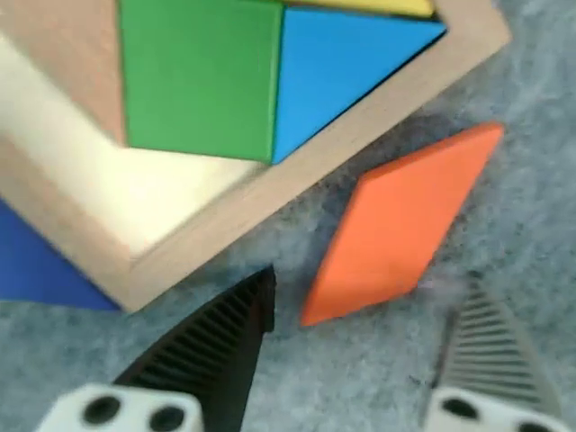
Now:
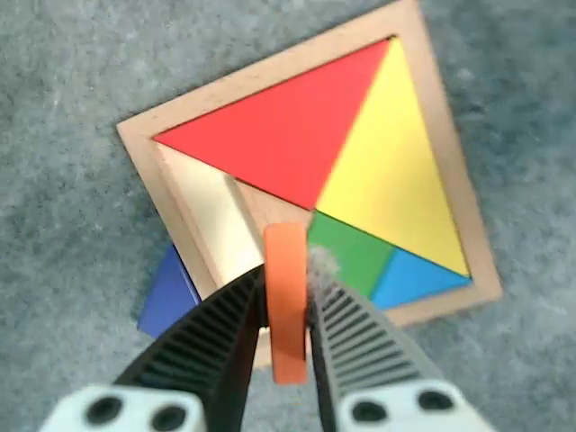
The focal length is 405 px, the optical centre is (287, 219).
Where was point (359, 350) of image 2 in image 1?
on the gripper
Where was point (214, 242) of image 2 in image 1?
[3, 114]
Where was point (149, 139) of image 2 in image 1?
out of view
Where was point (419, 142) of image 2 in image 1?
out of view
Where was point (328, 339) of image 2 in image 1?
on the gripper
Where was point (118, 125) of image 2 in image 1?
out of view
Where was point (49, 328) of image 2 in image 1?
out of view
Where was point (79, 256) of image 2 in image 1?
out of view
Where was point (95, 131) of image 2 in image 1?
out of view
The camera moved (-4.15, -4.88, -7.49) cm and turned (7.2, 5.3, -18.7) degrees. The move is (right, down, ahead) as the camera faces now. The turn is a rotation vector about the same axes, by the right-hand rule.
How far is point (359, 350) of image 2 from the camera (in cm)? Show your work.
In image 1: it moves with the camera, so can't triangulate
Depth by eye: about 8.9 cm
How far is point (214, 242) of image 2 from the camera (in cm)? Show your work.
In image 1: (3, 114)
Lens distortion: small
Without the rotation = (3, 114) rotated by (-7.2, -5.3, 18.7) degrees = (0, 68)
Parallax in x = 0 - 214 = -214 px
Pixels from centre = 0 - 287 = -287 px
Depth = (focal length * move right - pixels from centre * move ahead) / parallax = (405 * (-4.15) - (-287) * (-7.49)) / (-214) = (-1680.75 - 2149.63) / (-214) = -3830.38 / (-214) = 17.9 cm
